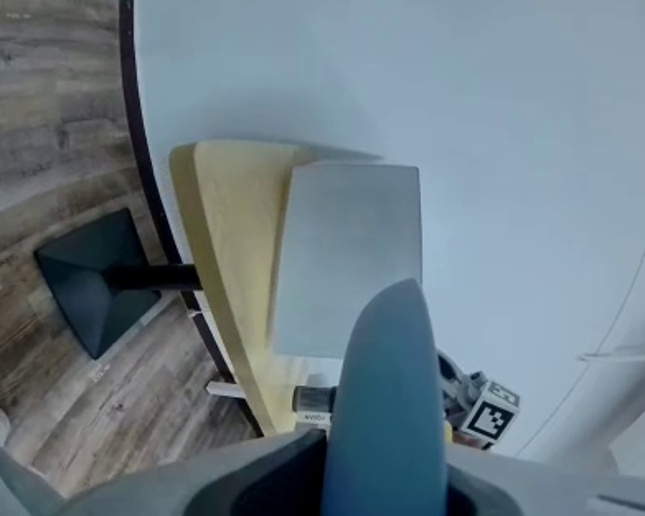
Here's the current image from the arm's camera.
3D dist the spot at (490, 473) to the spot at (365, 501): 42mm
the spot at (365, 501) distance to camera: 53mm
distance from camera to the spot at (470, 276): 838mm
viewer distance to the spot at (172, 266): 674mm
the spot at (172, 266) to the spot at (439, 299) straight line: 919mm
the spot at (145, 447)-the spot at (538, 427) closer to camera: The spot at (145, 447)
distance between the spot at (538, 427) and the spot at (145, 447): 2402mm
